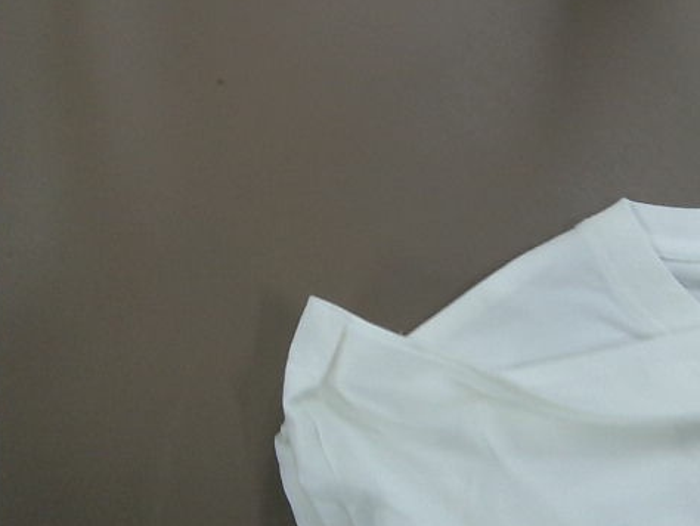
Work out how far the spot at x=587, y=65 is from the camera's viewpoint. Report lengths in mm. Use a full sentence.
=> In this image, the depth of the spot at x=587, y=65 is roughly 348 millimeters.
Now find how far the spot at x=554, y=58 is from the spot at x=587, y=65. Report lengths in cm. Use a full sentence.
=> The straight-line distance between the spot at x=587, y=65 and the spot at x=554, y=58 is 1.7 centimeters.
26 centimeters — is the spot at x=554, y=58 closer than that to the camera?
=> No
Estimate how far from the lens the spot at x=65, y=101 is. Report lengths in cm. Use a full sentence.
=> Along the camera's viewing axis, the spot at x=65, y=101 is 35.9 centimeters out.
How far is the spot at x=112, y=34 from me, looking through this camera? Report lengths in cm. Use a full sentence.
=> Seen from the camera, the spot at x=112, y=34 lies at a depth of 37.8 centimeters.
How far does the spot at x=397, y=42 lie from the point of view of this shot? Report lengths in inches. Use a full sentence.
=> The spot at x=397, y=42 has a depth from the camera of 14.3 inches.
